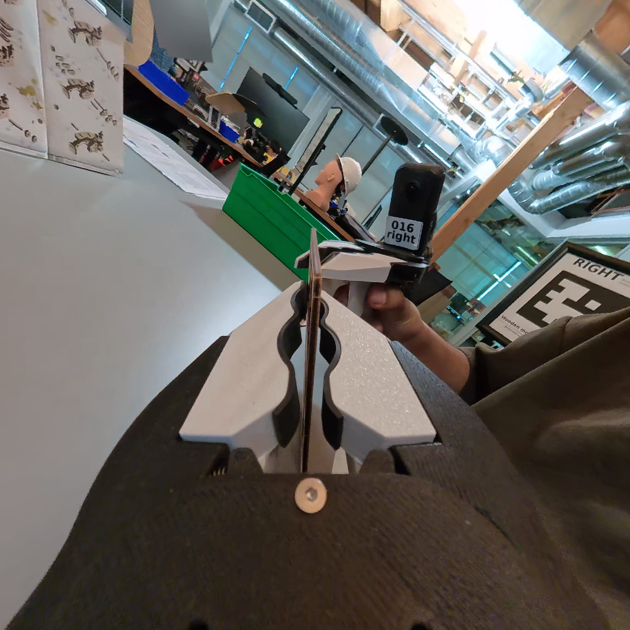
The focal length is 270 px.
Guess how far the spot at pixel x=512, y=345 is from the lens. 34.1 cm
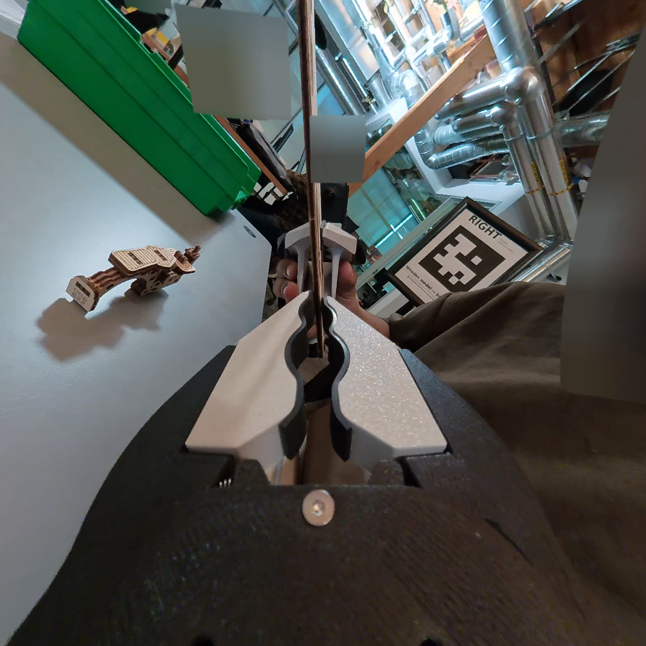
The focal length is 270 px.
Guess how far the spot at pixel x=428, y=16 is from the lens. 283.9 cm
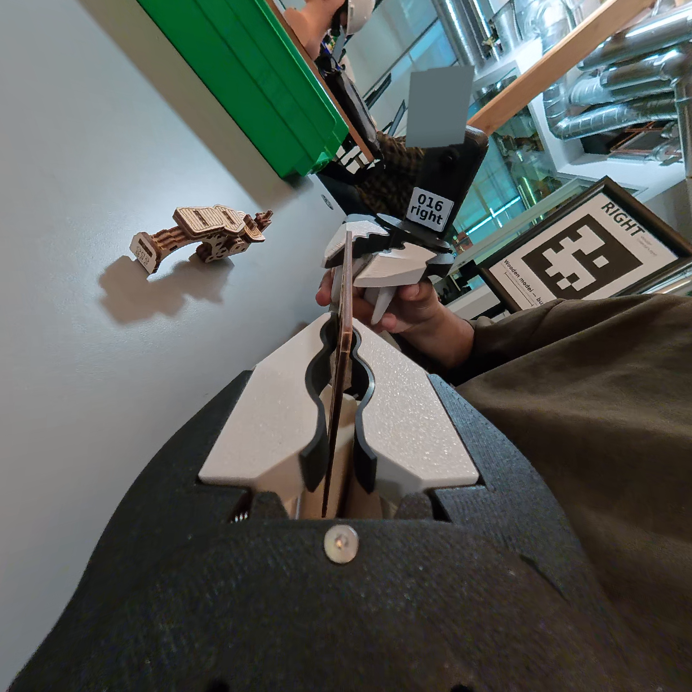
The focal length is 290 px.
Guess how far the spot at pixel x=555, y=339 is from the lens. 34.8 cm
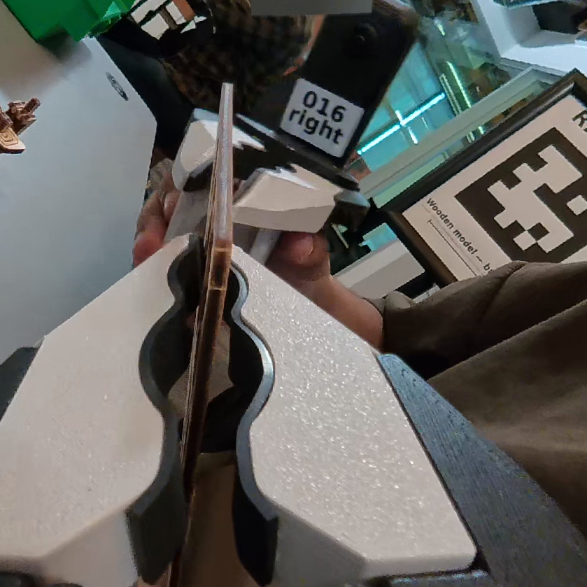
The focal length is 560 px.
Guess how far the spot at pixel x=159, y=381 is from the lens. 9.3 cm
